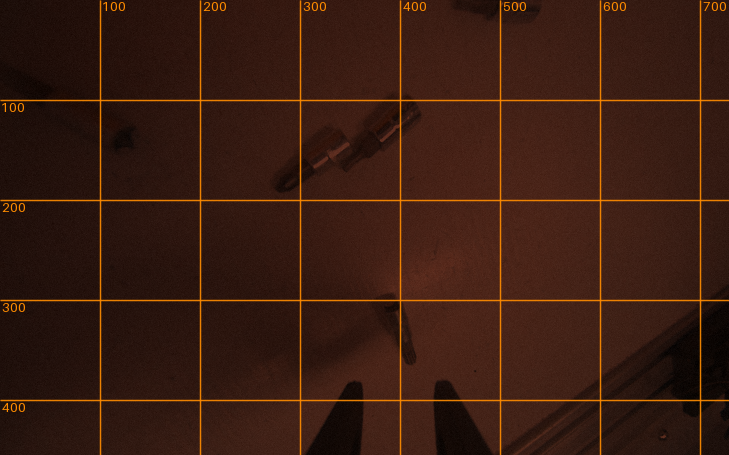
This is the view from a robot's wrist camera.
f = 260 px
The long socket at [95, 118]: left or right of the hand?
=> Left
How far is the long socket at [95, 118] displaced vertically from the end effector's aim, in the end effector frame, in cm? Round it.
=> Up: 8 centimetres
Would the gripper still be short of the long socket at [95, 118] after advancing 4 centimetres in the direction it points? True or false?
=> False
